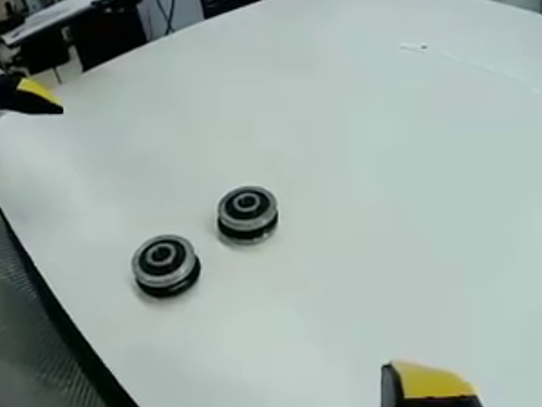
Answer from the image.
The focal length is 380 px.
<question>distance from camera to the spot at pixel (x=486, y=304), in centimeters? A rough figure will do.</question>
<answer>21 centimeters</answer>
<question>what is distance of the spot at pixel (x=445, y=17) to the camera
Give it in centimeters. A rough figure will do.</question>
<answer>69 centimeters</answer>
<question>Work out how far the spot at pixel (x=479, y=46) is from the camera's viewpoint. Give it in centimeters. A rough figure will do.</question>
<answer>55 centimeters</answer>
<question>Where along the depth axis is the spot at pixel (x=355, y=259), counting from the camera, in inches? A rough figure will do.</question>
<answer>10 inches</answer>
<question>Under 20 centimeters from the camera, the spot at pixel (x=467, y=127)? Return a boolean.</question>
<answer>False</answer>
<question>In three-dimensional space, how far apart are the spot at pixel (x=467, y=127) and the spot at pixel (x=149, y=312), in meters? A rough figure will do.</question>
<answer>0.35 meters</answer>
